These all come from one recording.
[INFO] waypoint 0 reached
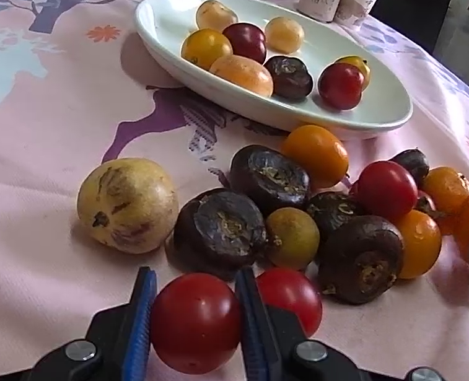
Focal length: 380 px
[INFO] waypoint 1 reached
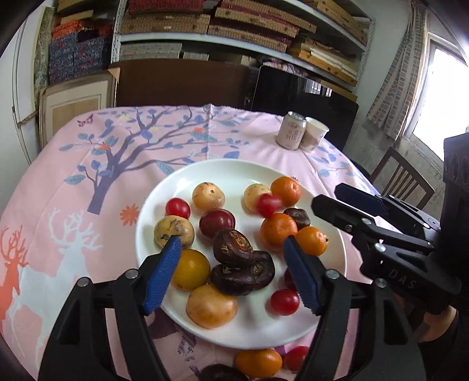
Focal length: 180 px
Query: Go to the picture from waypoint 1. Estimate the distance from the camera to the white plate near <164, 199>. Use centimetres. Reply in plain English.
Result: About 20.7 centimeters.
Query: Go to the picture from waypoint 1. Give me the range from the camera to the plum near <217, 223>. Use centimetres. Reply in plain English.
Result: 18.0 centimeters or so.
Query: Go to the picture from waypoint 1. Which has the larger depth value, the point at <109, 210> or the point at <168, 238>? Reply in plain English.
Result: The point at <109, 210>, it's more distant.
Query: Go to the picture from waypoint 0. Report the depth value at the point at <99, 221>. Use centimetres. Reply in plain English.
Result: Depth: 14.0 centimeters.
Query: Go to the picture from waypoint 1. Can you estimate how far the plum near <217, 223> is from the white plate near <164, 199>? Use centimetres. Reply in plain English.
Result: I get 7.6 centimeters.
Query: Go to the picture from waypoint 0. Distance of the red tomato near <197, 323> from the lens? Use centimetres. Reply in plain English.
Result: Somewhere near 10.1 centimeters.
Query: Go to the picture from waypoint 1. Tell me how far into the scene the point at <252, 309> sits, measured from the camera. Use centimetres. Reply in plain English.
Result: About 15.4 centimeters.
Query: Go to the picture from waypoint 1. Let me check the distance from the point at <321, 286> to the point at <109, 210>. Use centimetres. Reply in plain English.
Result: 25.1 centimeters or so.
